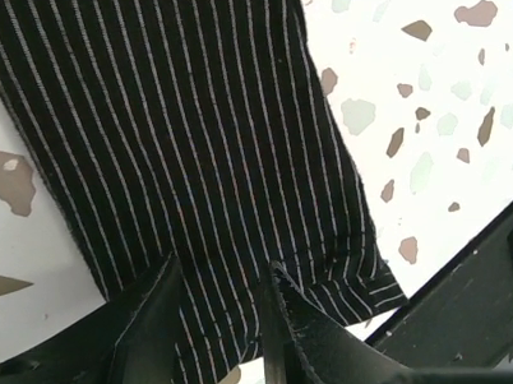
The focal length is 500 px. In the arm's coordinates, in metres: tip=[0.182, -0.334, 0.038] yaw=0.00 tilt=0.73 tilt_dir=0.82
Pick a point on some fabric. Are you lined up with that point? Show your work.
Fabric: at (129, 13)
Spot straight below the gripper: (184, 241)
Error right in the picture ≈ -0.015 m
Error up in the picture ≈ 0.073 m
Picture right, in the arm's axes = (cos(yaw), sin(yaw)) = (cos(0.00), sin(0.00)) = (1.000, 0.000)
Picture up, in the arm's axes = (-sin(yaw), cos(yaw)) = (0.000, 1.000)
Move = error right × picture right + error up × picture up = -0.015 × (1.000, 0.000) + 0.073 × (0.000, 1.000) = (-0.015, 0.073) m
New position = tip + move = (0.182, -0.334) + (-0.015, 0.073) = (0.167, -0.261) m
Distance to move = √((-0.015)² + 0.073²) = 0.075 m
Lined up (within 0.02 m)? 0.075 ≥ 0.02, so no
